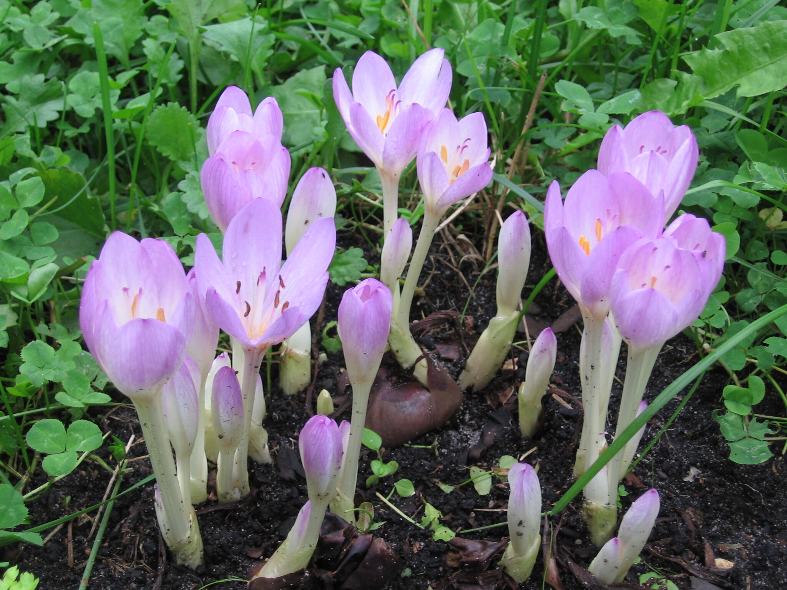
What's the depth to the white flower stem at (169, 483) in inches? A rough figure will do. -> about 18 in
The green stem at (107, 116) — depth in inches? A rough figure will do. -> about 24 in
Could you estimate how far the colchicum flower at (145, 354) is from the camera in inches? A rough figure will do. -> about 16 in
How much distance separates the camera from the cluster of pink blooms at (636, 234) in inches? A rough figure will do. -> about 17 in
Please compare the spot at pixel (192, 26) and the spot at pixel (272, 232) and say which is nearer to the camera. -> the spot at pixel (272, 232)
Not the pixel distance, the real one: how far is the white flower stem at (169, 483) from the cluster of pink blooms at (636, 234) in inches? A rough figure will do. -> about 8 in
